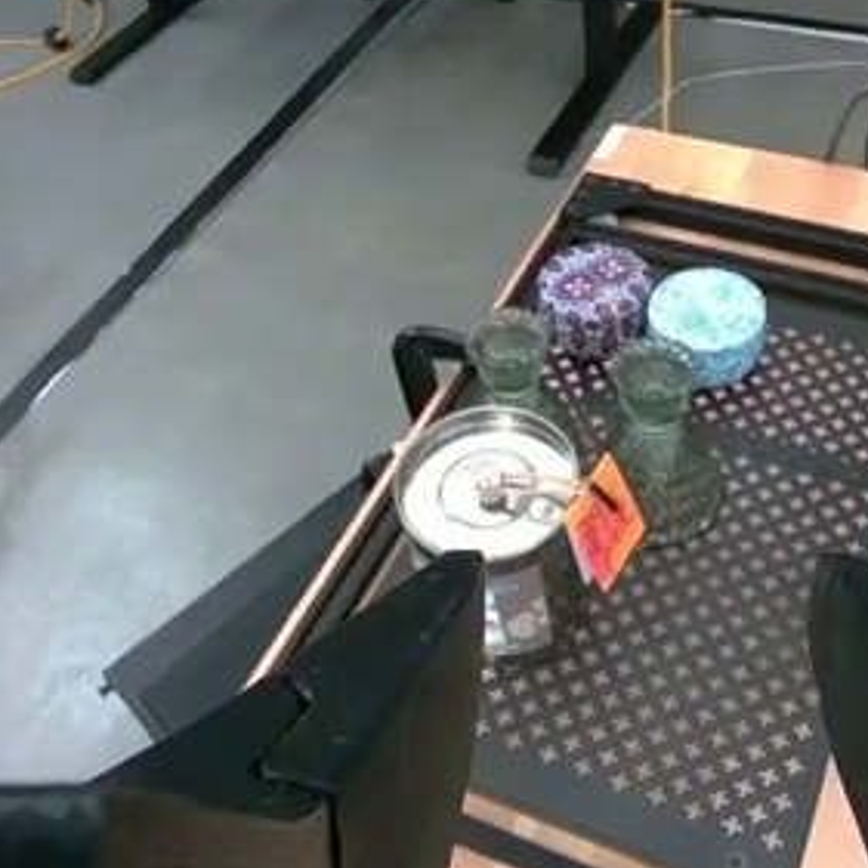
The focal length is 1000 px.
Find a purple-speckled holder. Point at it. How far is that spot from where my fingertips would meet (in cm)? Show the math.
Where the fingertips would meet: at (645, 595), depth: about 11.0 cm
Purple-speckled holder: at (594, 282), depth: about 54.6 cm
Forward = object depth - fingertip depth = 54.6 - 11.0 = 43.6 cm
Right of the fingertips: about 1.3 cm
Down from the fingertips: about -9.4 cm
Straight-line distance = sqrt(forward^2 + right^2 + down^2) = sqrt(43.6^2 + 1.3^2 + (-9.4)^2) = 44.6 cm
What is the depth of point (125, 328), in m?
2.02
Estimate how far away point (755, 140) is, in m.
2.35
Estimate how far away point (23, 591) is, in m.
1.63
